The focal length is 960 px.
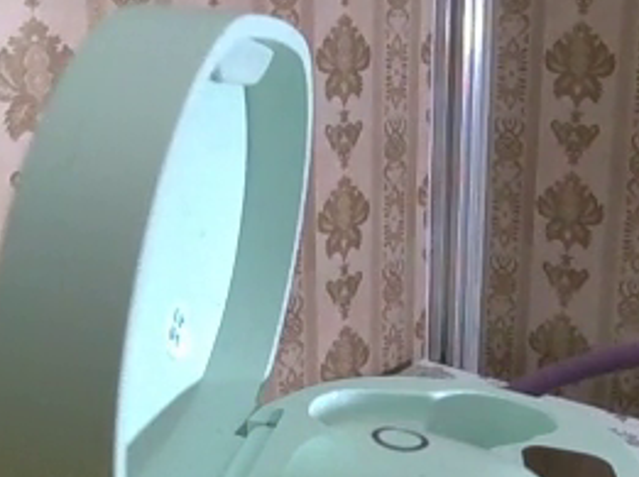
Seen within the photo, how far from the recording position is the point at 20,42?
584 mm

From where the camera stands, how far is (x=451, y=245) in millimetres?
927

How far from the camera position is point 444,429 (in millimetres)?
96

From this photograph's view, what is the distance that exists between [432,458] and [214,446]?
0.025m

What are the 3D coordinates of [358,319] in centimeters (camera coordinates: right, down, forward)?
(3.7, 7.4, 87.0)

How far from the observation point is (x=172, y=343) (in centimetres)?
9.1

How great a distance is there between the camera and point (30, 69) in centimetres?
59.3

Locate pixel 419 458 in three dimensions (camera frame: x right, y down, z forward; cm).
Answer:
(0.8, 1.7, 7.1)

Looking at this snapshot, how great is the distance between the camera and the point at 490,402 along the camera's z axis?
0.097 meters

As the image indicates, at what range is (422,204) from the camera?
919 mm

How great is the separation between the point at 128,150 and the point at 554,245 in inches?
33.57

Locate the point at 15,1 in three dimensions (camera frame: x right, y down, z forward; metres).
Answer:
(-0.172, -0.136, 0.577)

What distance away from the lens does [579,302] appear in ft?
2.866

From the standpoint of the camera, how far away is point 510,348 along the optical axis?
938 millimetres

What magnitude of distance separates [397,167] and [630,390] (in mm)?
298

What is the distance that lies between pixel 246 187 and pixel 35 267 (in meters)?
0.040

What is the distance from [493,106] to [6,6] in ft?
1.543
